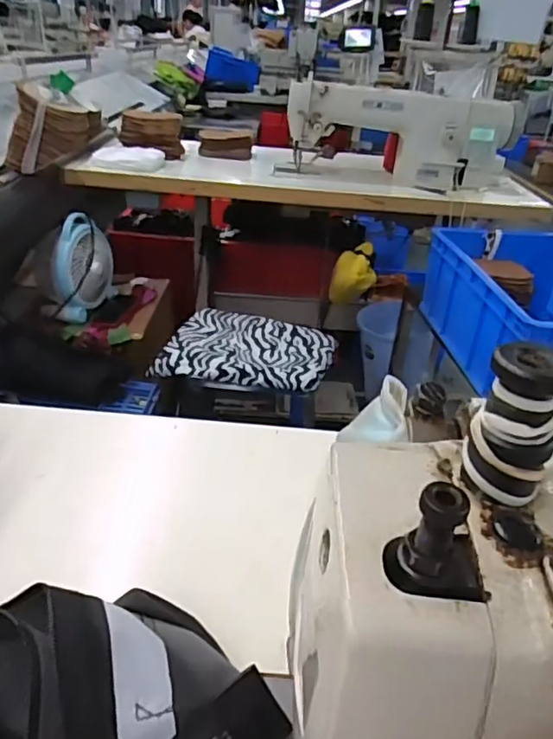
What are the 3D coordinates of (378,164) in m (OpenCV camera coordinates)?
(0.316, -0.630, 1.770)

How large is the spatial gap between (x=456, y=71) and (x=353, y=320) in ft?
2.901

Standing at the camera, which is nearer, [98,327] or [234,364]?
[234,364]

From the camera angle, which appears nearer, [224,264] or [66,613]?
[66,613]

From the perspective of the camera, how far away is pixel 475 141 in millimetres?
1582

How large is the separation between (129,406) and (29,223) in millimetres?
1041

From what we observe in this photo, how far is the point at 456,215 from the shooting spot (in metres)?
1.506

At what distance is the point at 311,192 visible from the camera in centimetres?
154.4

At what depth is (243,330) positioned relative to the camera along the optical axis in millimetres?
1420

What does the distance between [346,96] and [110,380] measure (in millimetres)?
986

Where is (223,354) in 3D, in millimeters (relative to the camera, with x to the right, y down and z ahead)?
(-119, -34, 1282)

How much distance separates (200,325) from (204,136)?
71.6 centimetres

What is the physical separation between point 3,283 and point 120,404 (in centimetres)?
99.9

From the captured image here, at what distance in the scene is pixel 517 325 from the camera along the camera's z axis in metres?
0.999

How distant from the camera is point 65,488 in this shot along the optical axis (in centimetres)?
46.8

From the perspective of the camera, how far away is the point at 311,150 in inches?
64.70

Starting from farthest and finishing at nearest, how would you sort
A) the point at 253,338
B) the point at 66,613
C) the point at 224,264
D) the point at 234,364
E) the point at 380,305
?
the point at 224,264 > the point at 380,305 > the point at 253,338 > the point at 234,364 > the point at 66,613

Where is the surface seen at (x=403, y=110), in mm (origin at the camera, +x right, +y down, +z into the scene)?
(332, -679, 1507)

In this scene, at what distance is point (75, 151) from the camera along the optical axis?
5.046 feet

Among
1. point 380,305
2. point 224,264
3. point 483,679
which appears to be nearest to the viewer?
point 483,679

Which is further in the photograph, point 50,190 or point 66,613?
point 50,190

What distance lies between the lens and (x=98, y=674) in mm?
269

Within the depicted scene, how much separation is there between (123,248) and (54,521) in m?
1.754
